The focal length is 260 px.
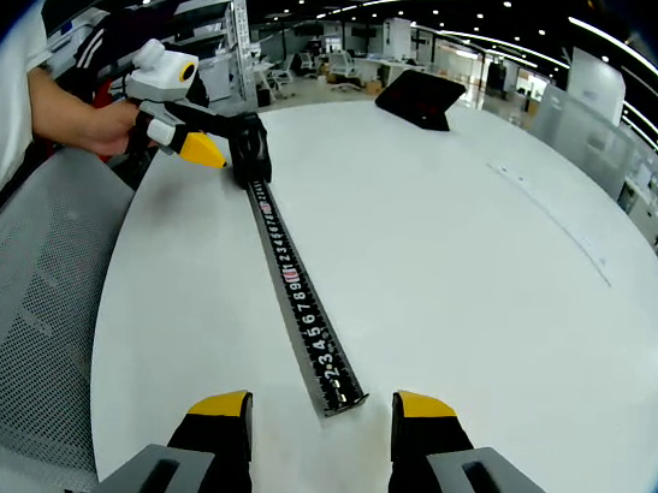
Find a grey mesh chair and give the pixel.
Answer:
(18,360)

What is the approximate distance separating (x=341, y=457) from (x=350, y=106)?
0.678 meters

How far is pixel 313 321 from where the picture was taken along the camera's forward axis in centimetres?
16.1

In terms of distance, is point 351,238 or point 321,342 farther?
point 351,238

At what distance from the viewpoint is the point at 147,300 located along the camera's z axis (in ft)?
0.598

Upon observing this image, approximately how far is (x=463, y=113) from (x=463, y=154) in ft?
1.312

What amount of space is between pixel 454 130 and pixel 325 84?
4.549 metres

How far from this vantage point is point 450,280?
197 millimetres

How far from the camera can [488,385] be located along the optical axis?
0.132 m

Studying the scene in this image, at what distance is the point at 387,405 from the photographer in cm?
13.0

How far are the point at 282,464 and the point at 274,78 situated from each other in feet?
16.501

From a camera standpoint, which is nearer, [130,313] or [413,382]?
[413,382]

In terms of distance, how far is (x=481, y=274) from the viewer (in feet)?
0.658

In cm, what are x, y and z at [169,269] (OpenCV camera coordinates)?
(-15.2, 2.0, 20.8)

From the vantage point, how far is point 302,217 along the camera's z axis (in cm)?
25.5

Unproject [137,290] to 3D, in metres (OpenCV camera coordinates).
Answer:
(-0.181, 0.038, 0.189)

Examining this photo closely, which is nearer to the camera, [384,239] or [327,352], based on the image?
[327,352]

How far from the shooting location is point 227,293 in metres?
0.189
